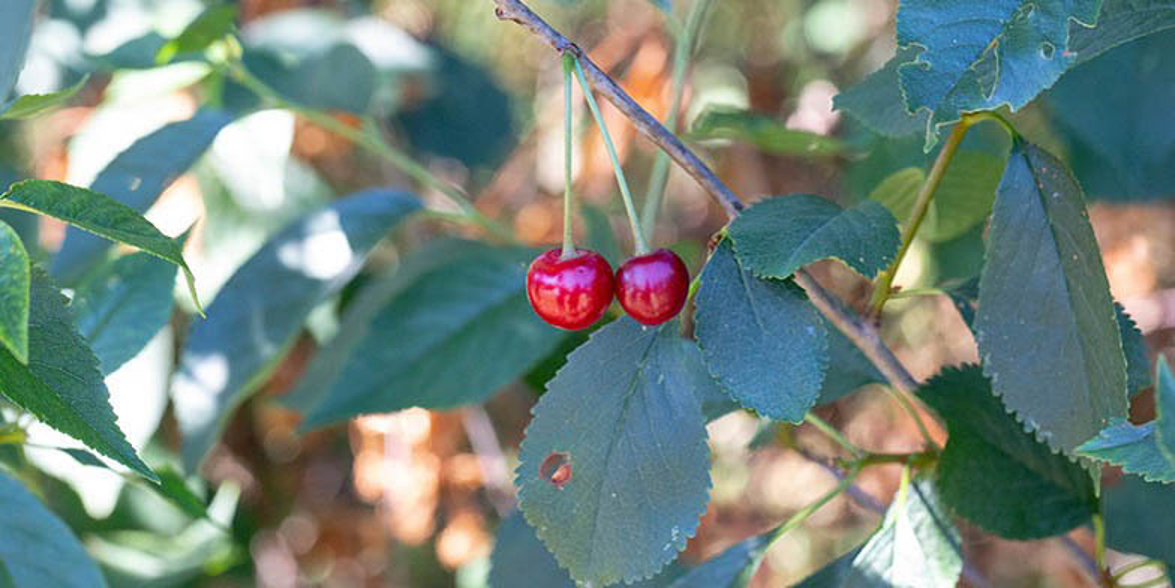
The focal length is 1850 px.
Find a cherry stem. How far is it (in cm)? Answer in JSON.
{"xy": [567, 159], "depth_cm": 36.4}
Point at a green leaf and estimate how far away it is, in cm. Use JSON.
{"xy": [1048, 306], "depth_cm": 37.5}
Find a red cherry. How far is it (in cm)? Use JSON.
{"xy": [570, 288], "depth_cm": 38.0}
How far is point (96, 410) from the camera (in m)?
0.354
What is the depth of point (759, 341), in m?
0.366
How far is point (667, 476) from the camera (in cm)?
37.6
